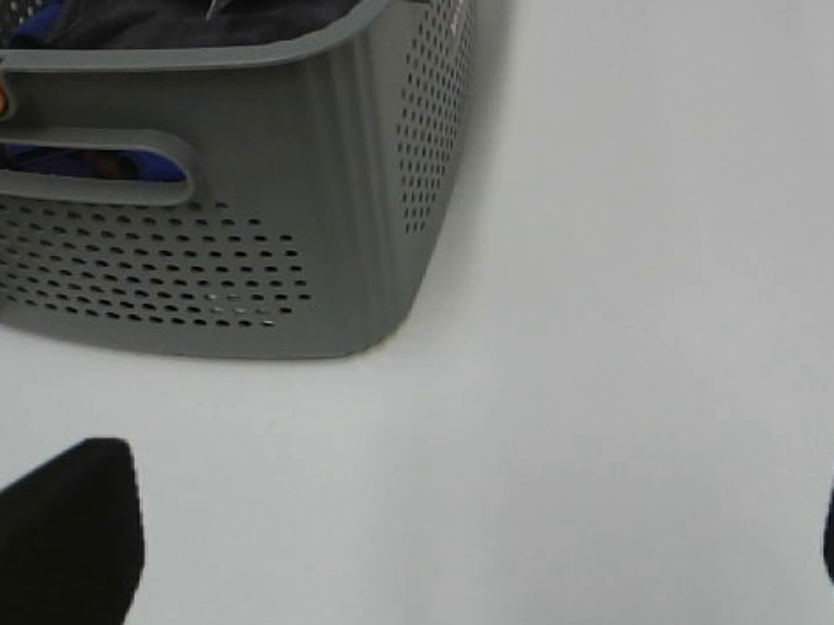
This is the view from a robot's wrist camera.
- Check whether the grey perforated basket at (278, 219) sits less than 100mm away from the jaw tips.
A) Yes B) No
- B)
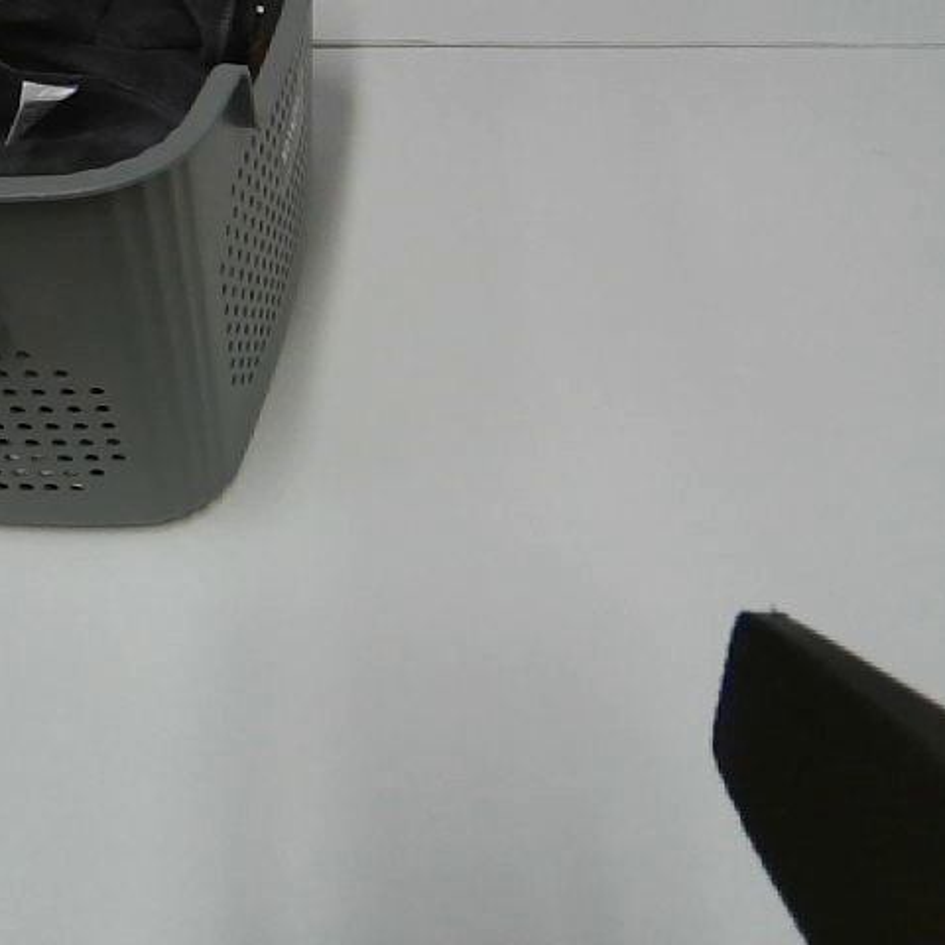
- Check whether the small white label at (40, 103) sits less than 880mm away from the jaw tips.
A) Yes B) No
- A)
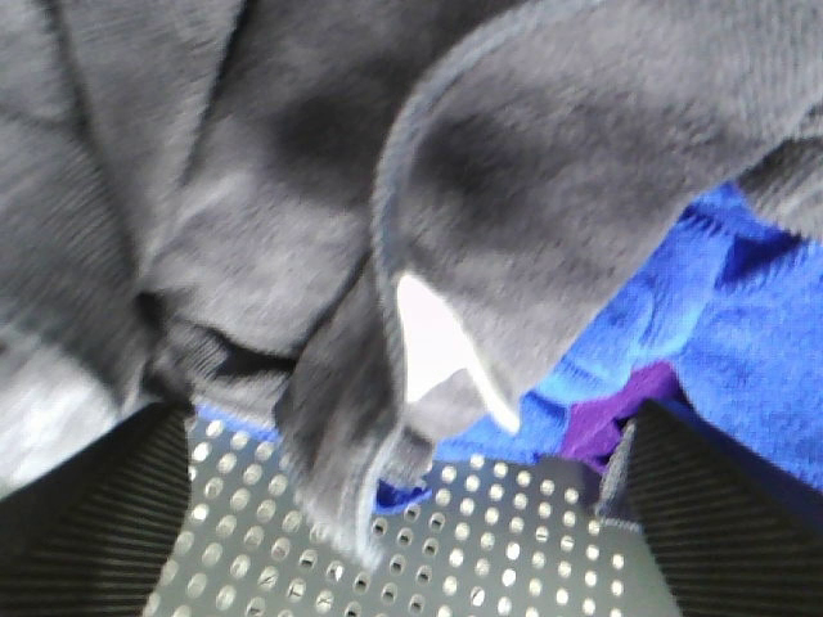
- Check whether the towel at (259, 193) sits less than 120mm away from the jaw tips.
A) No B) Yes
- B)
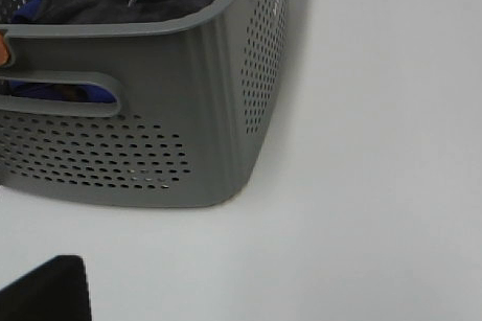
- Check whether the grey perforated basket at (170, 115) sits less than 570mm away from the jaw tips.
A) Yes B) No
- A)
